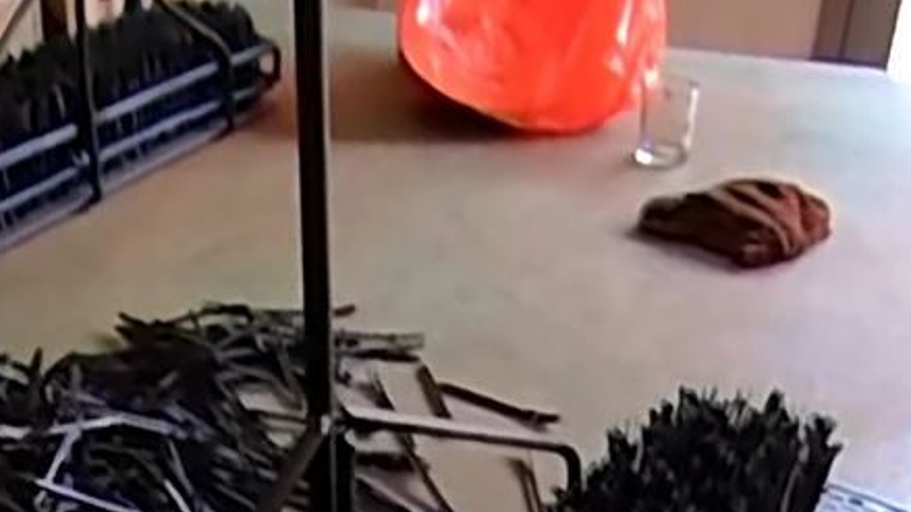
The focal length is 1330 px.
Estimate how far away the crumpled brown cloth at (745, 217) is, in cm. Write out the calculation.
Opposite edges: (637, 222), (831, 222)
True span ≈ 15.9 cm
Apparent span = 831 − 637 = 194 px
Distance = focal length × true span ÷ apparent span = 1330 × 15.9 ÷ 194 = 109.0 cm
